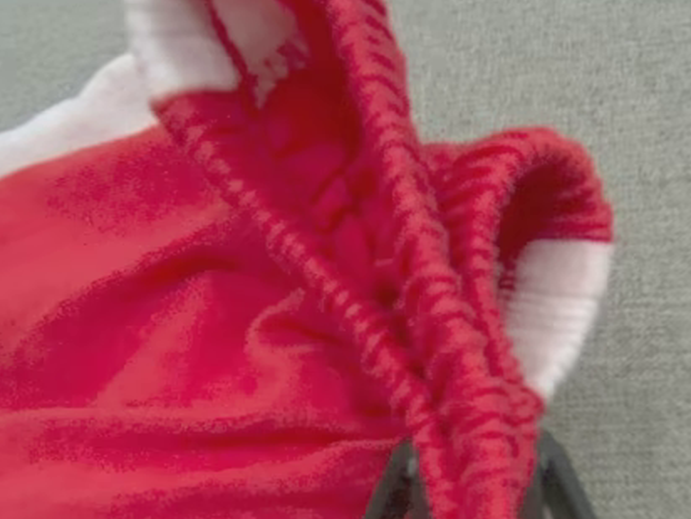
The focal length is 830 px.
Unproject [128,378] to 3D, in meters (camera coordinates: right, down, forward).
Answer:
(-0.038, 0.021, 0.149)

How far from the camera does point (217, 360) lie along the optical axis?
0.145 m

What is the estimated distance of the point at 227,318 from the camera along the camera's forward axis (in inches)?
5.86

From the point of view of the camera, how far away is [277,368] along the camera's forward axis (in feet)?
0.442

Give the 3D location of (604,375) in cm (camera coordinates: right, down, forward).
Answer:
(4.3, 1.9, 13.4)

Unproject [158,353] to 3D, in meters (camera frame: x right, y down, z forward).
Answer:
(-0.032, 0.017, 0.149)

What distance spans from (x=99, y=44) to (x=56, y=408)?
0.529ft

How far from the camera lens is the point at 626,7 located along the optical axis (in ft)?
0.695

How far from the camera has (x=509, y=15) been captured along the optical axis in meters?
0.224

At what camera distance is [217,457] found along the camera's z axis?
132 mm

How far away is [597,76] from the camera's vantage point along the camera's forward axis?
0.632 ft

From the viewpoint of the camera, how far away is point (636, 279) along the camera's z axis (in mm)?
146

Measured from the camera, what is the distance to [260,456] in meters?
0.130
